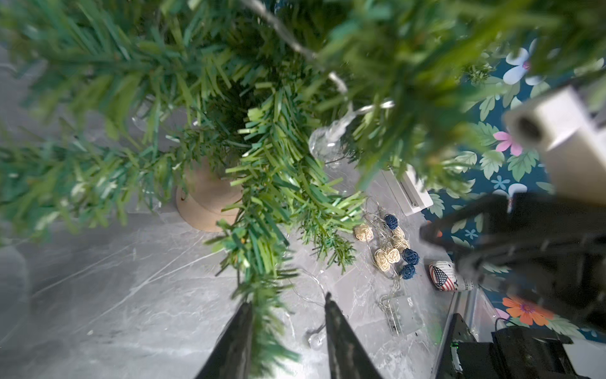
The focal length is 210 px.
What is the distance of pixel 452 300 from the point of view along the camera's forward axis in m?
0.521

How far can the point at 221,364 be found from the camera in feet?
0.199

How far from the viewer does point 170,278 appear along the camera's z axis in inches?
8.03

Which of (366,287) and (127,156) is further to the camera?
(366,287)

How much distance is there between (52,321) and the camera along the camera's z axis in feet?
0.482

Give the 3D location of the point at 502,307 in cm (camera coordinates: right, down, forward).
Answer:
(55.8, 31.1, 62.8)

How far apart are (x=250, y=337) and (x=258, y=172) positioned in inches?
2.61

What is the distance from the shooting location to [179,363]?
18.0cm

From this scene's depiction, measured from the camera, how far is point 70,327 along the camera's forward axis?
15.1cm

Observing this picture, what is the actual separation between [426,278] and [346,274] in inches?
10.17

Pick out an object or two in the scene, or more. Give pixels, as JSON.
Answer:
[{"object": "string light", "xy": [324, 140]}]

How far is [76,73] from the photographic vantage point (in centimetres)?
6.6

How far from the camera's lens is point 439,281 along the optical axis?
0.486m

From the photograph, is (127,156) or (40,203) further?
(127,156)

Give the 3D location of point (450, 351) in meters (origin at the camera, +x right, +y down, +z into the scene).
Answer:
(0.274, 0.282, 0.410)

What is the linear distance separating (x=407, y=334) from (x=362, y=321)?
0.363 ft

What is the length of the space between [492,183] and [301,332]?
2.066ft

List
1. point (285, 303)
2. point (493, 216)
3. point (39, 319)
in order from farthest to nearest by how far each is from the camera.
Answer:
point (285, 303) → point (493, 216) → point (39, 319)
